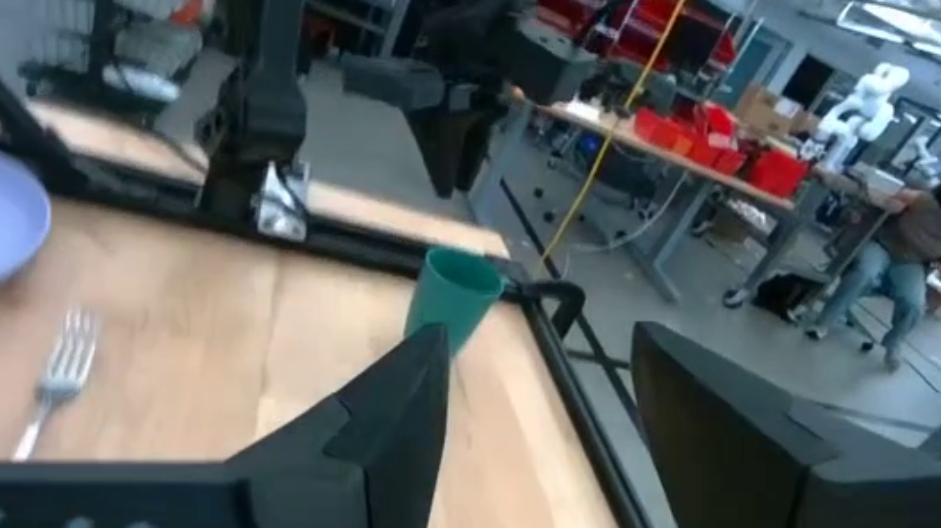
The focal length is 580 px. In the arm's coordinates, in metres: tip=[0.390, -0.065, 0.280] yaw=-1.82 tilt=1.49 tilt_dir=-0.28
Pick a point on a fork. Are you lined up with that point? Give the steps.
Fork: pixel (61, 382)
Spot straight below the gripper: below the picture
Error right in the picture: about -0.196 m
Error up in the picture: about 0.212 m
Picture right, in the arm's axes = (cos(yaw), sin(yaw)) = (cos(-1.82), sin(-1.82)) = (-0.247, -0.969)
Picture up, in the arm's axes = (-sin(yaw), cos(yaw)) = (0.969, -0.247)
Move = error right * picture right + error up * picture up = -0.196 * (-0.247, -0.969) + 0.212 * (0.969, -0.247) = (0.254, 0.138) m
Goal = tip + move = (0.390, -0.065) + (0.254, 0.138) = (0.644, 0.073) m
Distance to move = sqrt(0.254^2 + 0.138^2) = 0.289 m
Lined up (within 0.02 m)? 0.289 >= 0.02, so no
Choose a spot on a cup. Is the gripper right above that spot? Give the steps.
Cup: pixel (458, 289)
Spot straight below the gripper: below the picture
Error right in the picture: about 0.044 m
Error up in the picture: about 0.354 m
Picture right, in the arm's axes = (cos(yaw), sin(yaw)) = (cos(-1.82), sin(-1.82)) = (-0.247, -0.969)
Picture up, in the arm's axes = (-sin(yaw), cos(yaw)) = (0.969, -0.247)
Move = error right * picture right + error up * picture up = 0.044 * (-0.247, -0.969) + 0.354 * (0.969, -0.247) = (0.332, -0.130) m
Goal = tip + move = (0.390, -0.065) + (0.332, -0.130) = (0.722, -0.195) m
Distance to move = sqrt(0.332^2 + (-0.130)^2) = 0.357 m
Lined up (within 0.02 m)? 0.357 >= 0.02, so no
